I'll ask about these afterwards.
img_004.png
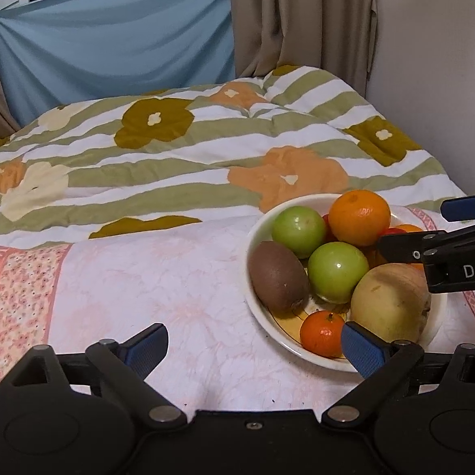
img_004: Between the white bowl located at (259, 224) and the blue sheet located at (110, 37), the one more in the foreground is the white bowl.
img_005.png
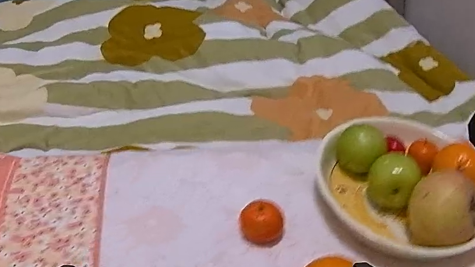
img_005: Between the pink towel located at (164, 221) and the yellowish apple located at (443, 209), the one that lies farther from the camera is the pink towel.
